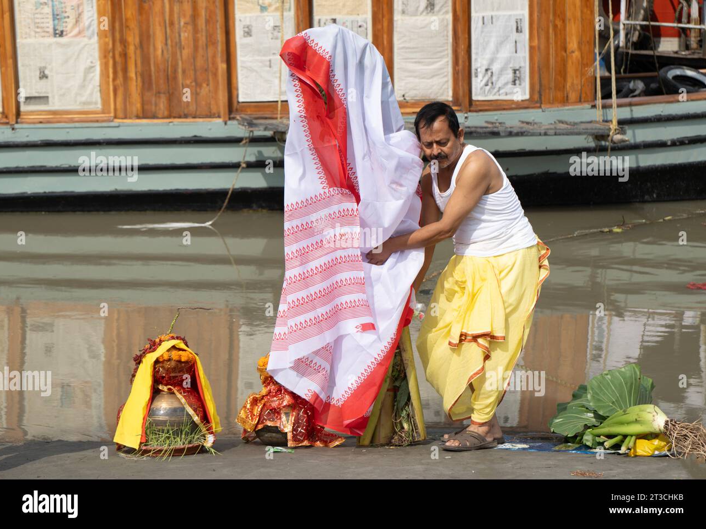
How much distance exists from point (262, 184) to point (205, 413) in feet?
47.5

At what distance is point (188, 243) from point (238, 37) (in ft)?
13.6

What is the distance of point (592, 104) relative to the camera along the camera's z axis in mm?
21547

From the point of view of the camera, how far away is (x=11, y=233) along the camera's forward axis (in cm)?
2048

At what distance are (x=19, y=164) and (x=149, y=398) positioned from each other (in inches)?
605

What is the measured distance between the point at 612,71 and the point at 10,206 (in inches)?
315

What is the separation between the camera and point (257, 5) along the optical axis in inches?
865

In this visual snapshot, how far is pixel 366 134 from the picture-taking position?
788 cm

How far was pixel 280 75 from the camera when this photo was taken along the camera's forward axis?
2094 cm

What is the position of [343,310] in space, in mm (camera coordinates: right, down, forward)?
(-43, 201, 7922)

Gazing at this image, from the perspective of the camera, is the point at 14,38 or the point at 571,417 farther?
the point at 14,38

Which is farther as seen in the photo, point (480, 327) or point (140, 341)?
point (140, 341)

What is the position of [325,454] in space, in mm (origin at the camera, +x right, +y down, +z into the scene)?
(-116, 800, 7684)

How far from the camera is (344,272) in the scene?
7961 mm

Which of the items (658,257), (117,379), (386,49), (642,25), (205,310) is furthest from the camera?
(642,25)

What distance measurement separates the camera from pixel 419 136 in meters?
7.95

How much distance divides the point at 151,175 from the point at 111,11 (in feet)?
6.66

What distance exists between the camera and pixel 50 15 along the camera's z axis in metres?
22.3

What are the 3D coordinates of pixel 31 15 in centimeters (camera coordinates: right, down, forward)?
(-394, -306, 2234)

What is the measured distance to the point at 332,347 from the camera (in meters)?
8.02

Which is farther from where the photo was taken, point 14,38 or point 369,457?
point 14,38

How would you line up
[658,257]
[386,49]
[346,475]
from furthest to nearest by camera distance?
[386,49] > [658,257] > [346,475]

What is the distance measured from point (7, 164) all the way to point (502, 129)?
248 inches
